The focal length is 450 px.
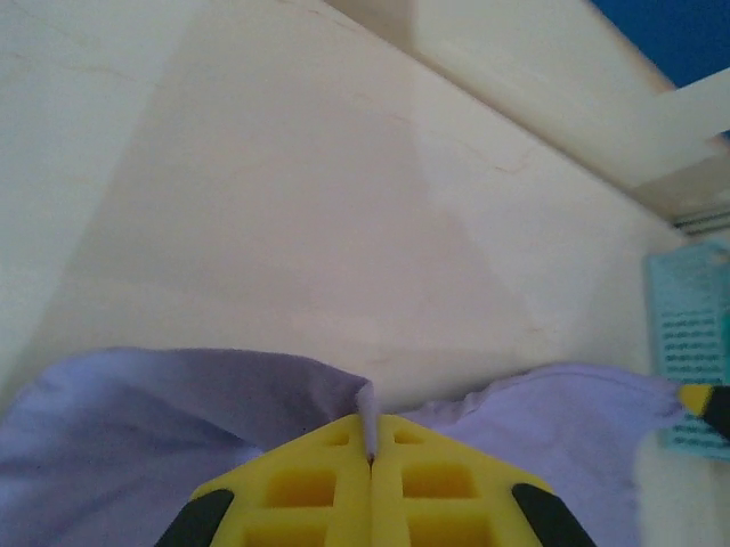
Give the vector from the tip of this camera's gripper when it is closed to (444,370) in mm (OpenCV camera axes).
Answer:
(64, 47, 279)

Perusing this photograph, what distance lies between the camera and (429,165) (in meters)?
0.402

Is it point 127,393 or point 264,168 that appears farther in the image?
point 264,168

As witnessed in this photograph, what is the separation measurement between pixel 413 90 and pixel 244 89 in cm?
16.6

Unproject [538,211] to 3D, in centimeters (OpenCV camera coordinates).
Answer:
(19.2, -6.8, 49.7)

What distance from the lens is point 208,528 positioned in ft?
0.183

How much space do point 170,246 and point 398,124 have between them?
0.728 feet

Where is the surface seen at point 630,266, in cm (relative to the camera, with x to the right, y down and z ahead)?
(36.5, -0.9, 61.5)

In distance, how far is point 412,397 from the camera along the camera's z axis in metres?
0.348

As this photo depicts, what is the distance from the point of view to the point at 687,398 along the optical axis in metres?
0.451

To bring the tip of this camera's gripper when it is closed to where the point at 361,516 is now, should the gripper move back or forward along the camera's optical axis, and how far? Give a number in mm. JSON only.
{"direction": "back", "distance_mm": 34}

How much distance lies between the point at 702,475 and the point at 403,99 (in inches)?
26.80

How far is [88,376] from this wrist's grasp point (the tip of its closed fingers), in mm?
156

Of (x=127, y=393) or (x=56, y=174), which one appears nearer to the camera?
(x=127, y=393)

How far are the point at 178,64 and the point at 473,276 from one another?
0.950 ft

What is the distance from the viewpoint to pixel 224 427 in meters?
0.212

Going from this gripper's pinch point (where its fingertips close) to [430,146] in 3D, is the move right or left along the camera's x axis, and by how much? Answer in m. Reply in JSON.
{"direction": "right", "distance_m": 0.057}

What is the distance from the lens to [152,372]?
0.659 feet

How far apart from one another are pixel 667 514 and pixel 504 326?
1.246 ft

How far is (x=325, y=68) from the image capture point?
349 mm

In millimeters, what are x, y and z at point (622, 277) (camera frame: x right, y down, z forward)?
(343, 6, 595)

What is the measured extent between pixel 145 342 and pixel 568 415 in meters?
0.380

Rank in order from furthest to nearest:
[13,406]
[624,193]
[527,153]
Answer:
1. [624,193]
2. [527,153]
3. [13,406]

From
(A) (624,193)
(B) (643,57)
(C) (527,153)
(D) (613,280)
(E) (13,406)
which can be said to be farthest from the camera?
(A) (624,193)

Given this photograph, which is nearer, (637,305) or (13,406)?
(13,406)

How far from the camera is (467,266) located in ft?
1.348

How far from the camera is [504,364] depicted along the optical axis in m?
0.420
